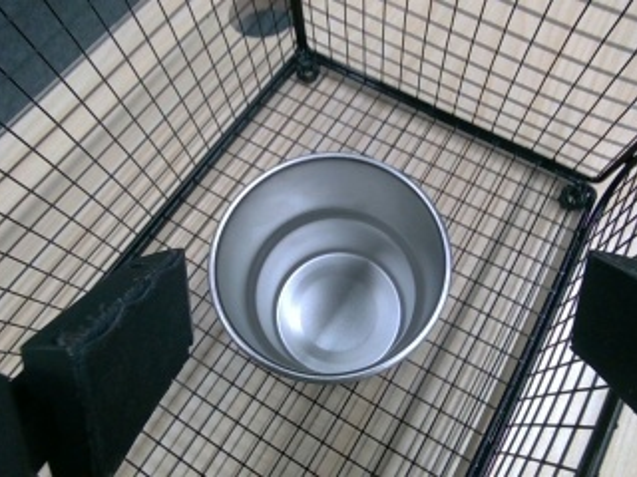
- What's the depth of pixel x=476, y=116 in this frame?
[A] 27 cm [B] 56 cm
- [A]
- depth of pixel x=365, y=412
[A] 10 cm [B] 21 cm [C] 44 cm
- [B]
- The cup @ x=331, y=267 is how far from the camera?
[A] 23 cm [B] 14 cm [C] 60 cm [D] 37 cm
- [A]
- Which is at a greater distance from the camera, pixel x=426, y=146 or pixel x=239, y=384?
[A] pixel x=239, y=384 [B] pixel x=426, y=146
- [B]
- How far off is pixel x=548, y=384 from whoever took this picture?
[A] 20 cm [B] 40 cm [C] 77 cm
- [A]
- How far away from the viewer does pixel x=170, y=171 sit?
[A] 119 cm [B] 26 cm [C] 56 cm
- [B]
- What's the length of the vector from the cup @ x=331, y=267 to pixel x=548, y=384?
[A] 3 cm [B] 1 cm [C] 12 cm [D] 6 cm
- [C]
